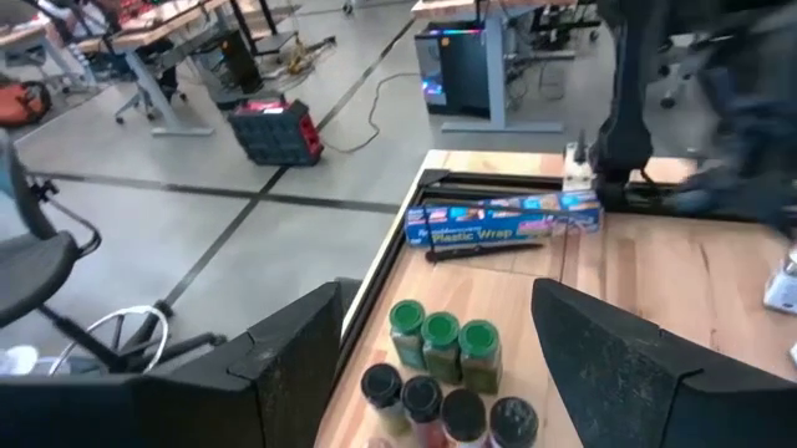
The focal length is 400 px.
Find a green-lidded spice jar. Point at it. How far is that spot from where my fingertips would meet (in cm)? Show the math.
Where the fingertips would meet: pixel (438, 297), depth ≈ 11.0 cm
Green-lidded spice jar: pixel (441, 324), depth ≈ 47.0 cm
Ahead = object depth - fingertip depth = 47.0 - 11.0 = 36.0 cm
Right of the fingertips ≈ 3.7 cm
Down from the fingertips ≈ 9.4 cm
Total distance = √(ahead² + right² + down²) = √(36.0² + 3.7² + 9.4²) = 37.4 cm
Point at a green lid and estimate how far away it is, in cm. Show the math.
Location: (480, 334)
Edge pixels: (460, 338), (498, 338)
Apparent span = 498 - 460 = 38 px
Real span ≈ 4.2 cm
Distance = focal length · real span / apparent span = 400 · 4.2 / 38 = 44.2 cm
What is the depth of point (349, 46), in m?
4.240
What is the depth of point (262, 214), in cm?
234.2
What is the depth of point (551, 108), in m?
2.548
